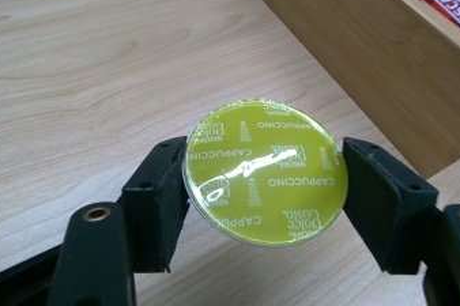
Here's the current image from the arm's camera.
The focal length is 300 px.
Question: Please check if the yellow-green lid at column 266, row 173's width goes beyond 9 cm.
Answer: no

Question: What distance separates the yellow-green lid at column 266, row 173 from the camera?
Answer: roughly 8.0 cm

